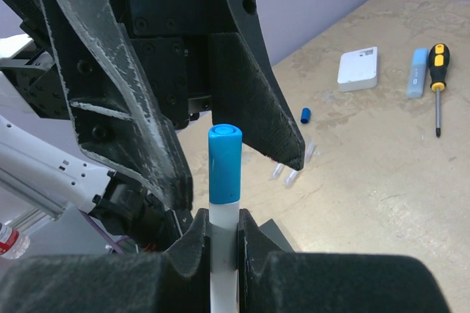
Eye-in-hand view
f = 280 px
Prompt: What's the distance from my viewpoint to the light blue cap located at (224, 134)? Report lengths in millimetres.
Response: The light blue cap located at (224, 134) sits about 100 mm away.

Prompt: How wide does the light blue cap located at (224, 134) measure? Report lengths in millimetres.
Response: I'd say 12 mm.

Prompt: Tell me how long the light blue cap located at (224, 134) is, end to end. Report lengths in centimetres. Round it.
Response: That's around 3 cm.

